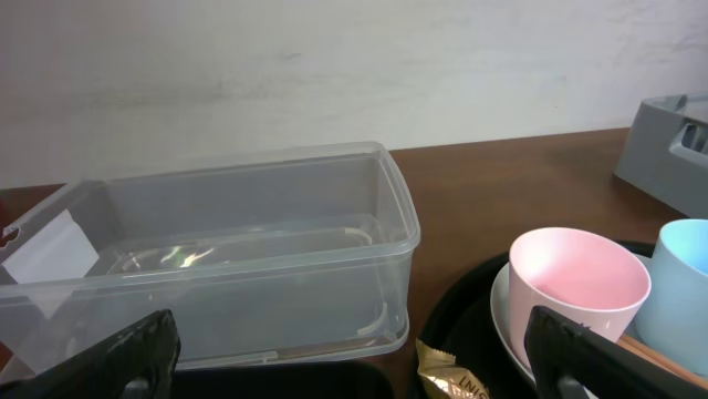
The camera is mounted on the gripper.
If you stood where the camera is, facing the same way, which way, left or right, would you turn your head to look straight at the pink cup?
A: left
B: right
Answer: B
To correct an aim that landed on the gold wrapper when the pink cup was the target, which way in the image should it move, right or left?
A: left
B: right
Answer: B
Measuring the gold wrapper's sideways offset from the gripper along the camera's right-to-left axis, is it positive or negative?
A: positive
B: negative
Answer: B
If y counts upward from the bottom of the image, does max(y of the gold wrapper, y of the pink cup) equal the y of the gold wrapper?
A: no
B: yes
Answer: A
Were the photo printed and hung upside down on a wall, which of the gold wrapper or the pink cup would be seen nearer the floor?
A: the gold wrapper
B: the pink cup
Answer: B
